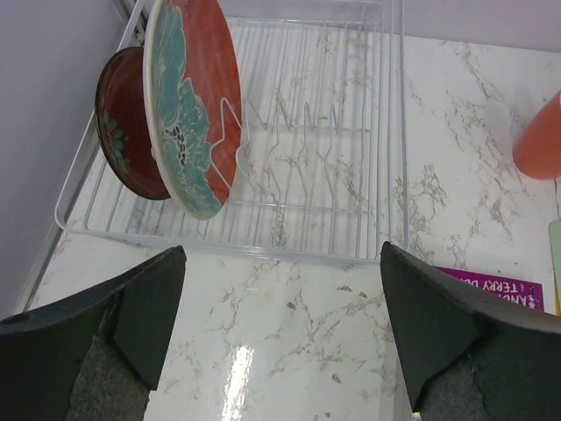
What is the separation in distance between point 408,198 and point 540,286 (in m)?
0.160

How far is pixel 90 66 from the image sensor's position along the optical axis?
1.605 feet

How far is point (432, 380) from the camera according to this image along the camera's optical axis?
96mm

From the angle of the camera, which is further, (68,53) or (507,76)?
(507,76)

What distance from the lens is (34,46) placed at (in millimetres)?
397

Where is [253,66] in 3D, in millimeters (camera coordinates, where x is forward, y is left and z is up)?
(501, 47, 213)

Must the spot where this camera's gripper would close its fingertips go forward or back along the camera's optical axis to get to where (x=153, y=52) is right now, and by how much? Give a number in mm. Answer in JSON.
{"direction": "forward", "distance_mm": 80}

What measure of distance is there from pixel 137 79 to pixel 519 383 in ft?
1.274

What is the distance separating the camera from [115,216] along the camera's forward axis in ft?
1.381

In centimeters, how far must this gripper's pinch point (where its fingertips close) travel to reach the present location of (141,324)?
6.3

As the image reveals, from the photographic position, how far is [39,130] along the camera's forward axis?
0.419m

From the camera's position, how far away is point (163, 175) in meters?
0.256

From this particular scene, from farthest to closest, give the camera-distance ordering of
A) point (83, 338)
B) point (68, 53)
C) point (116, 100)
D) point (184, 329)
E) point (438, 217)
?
point (68, 53), point (438, 217), point (184, 329), point (116, 100), point (83, 338)

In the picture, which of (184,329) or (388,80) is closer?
(184,329)

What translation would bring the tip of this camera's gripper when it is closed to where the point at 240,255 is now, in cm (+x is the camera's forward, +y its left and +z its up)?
(24.7, 5.0, -3.2)

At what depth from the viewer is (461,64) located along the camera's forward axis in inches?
19.32

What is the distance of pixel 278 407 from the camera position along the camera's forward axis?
33.8 cm

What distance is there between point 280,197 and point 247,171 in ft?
0.197

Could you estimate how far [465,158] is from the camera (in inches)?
17.09

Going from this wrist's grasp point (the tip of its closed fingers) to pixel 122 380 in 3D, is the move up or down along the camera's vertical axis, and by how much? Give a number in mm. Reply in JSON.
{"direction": "down", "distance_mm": 28}

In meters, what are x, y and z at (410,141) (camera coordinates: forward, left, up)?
(0.446, -0.163, 0.091)

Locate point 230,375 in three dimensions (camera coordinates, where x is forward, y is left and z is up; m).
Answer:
(0.350, 0.057, -0.168)

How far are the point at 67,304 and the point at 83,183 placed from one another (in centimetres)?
42.4

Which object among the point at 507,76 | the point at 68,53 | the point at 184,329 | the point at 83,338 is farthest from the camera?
the point at 507,76

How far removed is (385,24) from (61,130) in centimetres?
48.2

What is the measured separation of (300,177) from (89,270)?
272 millimetres

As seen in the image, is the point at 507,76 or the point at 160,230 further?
the point at 507,76
